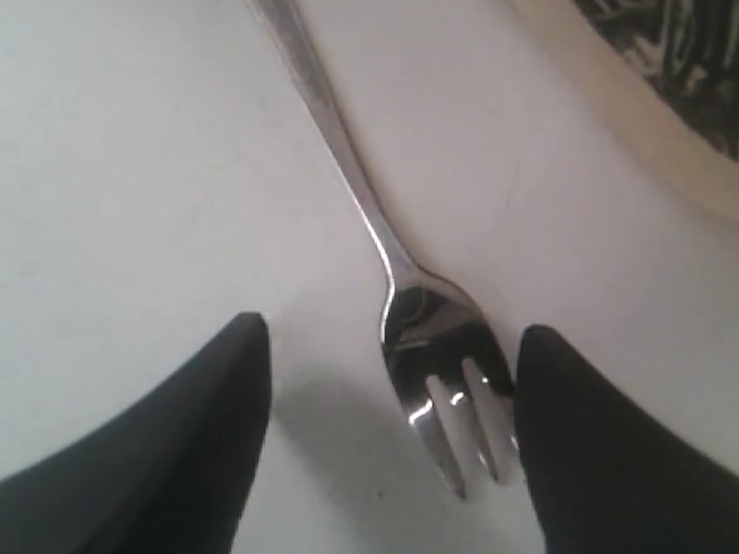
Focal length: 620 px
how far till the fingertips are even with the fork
Approx. 1.7 centimetres.

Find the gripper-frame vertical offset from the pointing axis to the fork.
Up: 0.6 centimetres.

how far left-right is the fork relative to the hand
Right: 0.8 centimetres.

